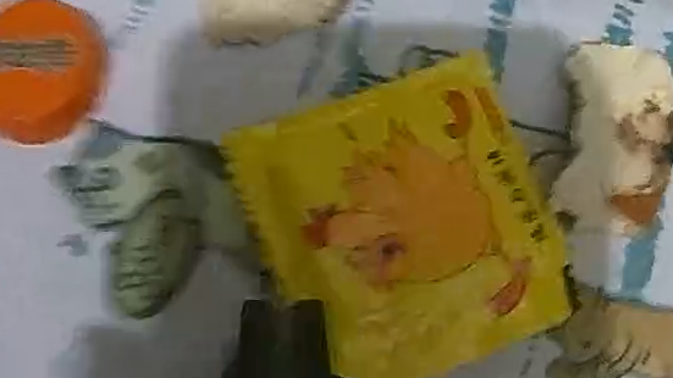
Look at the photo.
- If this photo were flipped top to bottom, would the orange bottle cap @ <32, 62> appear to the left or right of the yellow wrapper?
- Left.
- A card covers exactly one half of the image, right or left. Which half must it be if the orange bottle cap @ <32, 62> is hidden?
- Left.
